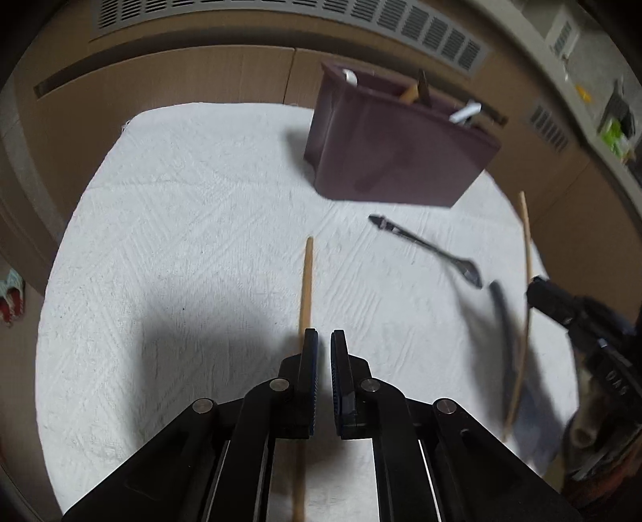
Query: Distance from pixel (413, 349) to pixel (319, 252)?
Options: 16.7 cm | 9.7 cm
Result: 9.7 cm
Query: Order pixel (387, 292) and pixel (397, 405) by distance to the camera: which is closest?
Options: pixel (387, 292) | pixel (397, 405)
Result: pixel (397, 405)
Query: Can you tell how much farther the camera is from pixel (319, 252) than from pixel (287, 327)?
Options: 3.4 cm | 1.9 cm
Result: 3.4 cm
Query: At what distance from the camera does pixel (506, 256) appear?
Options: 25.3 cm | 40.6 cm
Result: 25.3 cm
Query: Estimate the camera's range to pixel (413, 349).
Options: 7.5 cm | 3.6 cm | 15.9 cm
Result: 15.9 cm
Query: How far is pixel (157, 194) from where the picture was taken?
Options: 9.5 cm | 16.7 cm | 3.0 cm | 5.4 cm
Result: 16.7 cm
